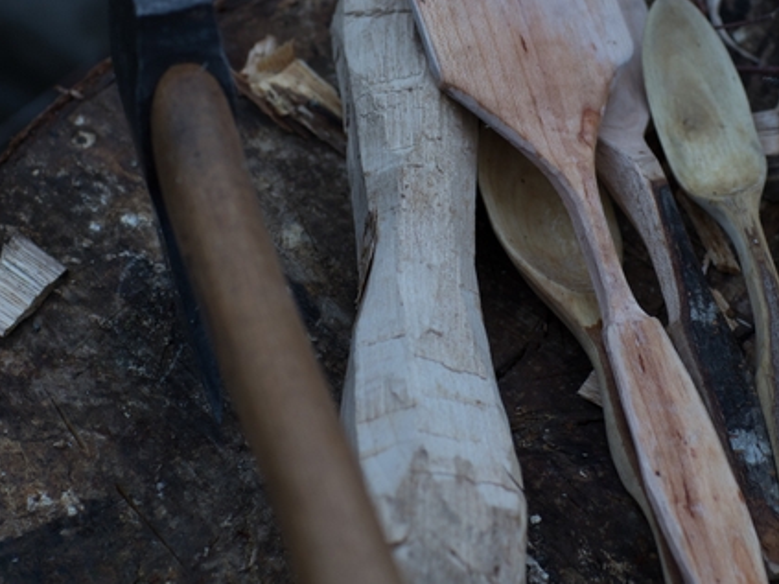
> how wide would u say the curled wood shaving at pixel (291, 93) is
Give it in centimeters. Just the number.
2.3
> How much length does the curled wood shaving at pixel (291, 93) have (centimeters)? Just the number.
4.7
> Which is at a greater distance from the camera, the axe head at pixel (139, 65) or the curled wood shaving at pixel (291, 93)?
curled wood shaving
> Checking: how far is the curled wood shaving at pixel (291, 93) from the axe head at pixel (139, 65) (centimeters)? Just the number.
11.0
